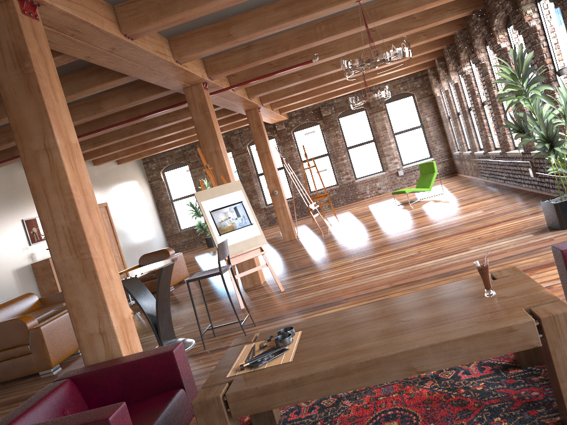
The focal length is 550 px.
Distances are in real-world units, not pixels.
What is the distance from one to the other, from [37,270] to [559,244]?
10.1m

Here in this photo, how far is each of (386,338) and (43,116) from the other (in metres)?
2.63

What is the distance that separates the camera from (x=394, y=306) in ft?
10.3

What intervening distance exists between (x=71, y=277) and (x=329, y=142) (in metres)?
13.7

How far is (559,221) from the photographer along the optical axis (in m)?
6.02

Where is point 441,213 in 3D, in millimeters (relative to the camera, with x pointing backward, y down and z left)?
(-9838, 15, -2820)

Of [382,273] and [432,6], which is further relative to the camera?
[432,6]

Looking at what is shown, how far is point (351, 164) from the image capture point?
56.0 ft

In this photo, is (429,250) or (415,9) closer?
(429,250)

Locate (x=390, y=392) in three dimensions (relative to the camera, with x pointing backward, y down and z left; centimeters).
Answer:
(-333, 107, -64)

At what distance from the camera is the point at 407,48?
6.03 metres

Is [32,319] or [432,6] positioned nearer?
[32,319]

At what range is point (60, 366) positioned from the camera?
22.4 feet

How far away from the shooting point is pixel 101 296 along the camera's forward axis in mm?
3751

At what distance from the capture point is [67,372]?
146 inches

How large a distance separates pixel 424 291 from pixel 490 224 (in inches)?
187

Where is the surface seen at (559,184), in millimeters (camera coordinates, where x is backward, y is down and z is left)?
(-6164, -319, -3097)

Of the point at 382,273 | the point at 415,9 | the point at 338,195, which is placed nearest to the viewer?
the point at 382,273

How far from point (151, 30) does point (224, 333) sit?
126 inches

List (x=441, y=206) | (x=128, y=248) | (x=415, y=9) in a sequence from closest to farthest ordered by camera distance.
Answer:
(x=415, y=9), (x=441, y=206), (x=128, y=248)

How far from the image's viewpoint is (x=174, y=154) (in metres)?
17.6

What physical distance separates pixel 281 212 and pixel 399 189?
5.66 m

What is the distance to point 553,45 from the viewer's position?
707 cm
